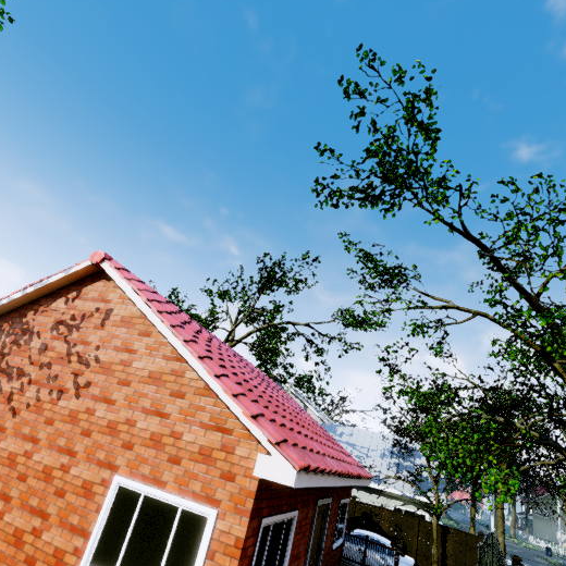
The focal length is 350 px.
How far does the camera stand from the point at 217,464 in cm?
524

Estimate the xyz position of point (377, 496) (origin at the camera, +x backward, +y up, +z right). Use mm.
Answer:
(-19890, -12888, 5668)

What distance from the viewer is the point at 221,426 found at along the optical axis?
5.52 m

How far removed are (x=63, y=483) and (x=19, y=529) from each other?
99 cm

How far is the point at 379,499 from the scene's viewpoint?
64.9 ft

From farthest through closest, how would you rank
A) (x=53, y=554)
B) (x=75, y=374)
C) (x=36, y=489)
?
1. (x=75, y=374)
2. (x=36, y=489)
3. (x=53, y=554)

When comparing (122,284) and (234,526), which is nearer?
(234,526)

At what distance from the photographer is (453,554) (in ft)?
53.0

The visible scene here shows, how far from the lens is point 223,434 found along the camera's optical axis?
5437mm

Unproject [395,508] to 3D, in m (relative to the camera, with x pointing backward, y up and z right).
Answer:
(-19.34, -13.28, 6.61)

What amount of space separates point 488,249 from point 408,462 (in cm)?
1683

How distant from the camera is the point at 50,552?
536 cm

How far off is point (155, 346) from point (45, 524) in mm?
3357

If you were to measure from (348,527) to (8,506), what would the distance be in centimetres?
1745

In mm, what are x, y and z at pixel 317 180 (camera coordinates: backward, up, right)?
(-10126, 2872, 992)

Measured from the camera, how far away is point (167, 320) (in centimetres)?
663

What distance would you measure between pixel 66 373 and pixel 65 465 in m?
1.82

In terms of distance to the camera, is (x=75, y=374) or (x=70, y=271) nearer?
(x=75, y=374)

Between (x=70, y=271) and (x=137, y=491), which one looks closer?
(x=137, y=491)

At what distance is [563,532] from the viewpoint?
61.5 metres

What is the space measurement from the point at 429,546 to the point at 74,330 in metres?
19.4

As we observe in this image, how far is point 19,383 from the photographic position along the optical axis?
7.39 meters

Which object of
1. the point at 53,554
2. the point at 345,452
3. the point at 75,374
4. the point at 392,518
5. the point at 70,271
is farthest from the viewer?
the point at 392,518
